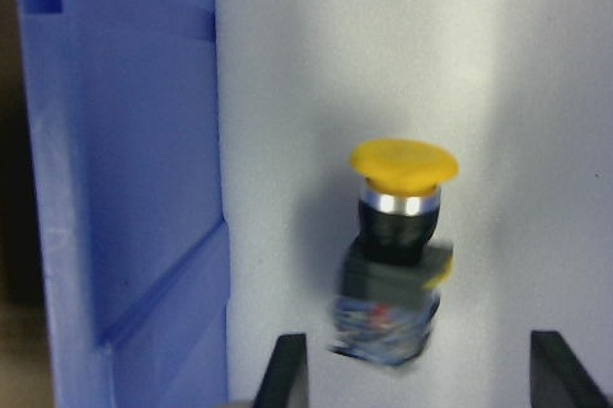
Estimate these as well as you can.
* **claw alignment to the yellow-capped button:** Left by 2 mm; up by 45 mm
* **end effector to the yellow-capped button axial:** 53 mm
